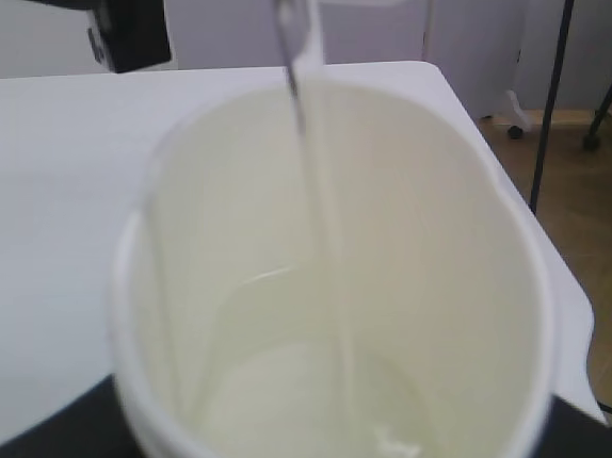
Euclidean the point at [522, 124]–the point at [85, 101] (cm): 166
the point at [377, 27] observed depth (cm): 150
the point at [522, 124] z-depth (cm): 184
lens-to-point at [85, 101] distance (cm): 52
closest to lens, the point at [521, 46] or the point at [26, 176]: point at [26, 176]
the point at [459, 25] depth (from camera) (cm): 157
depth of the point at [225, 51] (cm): 151
